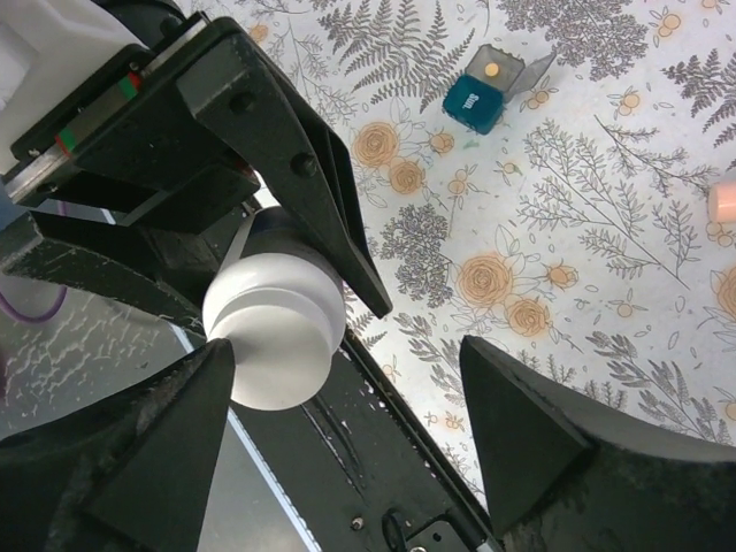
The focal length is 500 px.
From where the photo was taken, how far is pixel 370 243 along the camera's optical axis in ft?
1.37

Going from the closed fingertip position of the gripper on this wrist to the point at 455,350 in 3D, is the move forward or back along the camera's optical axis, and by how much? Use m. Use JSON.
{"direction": "forward", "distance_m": 0.237}

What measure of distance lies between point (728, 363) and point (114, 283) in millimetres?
362

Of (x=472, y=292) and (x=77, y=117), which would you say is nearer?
(x=77, y=117)

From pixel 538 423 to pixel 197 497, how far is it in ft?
0.24

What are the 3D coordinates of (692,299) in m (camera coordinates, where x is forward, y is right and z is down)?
(0.337, 0.216, 0.016)

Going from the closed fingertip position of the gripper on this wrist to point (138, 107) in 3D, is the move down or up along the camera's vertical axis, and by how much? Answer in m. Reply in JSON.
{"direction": "up", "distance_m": 0.065}

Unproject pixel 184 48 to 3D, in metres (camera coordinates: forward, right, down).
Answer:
(0.127, -0.048, -0.059)

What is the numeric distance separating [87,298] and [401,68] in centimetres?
39.5

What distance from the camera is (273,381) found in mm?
155

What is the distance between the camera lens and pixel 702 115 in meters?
0.35

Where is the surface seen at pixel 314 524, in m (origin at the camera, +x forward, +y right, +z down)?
(0.406, -0.045, 0.206)

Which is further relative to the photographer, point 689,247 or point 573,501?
point 689,247

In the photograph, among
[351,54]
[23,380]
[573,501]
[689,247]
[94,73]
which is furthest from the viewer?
[23,380]

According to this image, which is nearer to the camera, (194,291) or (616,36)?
(194,291)

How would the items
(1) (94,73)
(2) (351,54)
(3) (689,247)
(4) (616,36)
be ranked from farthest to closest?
(2) (351,54) → (4) (616,36) → (3) (689,247) → (1) (94,73)

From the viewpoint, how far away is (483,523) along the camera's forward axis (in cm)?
36.6

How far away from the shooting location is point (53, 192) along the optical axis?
0.507 feet

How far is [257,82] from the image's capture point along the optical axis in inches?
5.09

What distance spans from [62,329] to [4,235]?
45.5 centimetres

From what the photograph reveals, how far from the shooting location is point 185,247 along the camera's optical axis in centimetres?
21.3

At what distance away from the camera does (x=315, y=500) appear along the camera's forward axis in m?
0.41

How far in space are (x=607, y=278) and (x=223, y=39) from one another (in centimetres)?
31.5

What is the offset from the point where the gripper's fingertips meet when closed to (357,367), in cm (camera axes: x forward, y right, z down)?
(26.2, -0.3, 5.6)

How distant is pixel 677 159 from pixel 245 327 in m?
0.34

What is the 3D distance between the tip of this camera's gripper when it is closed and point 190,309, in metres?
0.07

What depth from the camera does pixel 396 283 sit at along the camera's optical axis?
40.7 centimetres
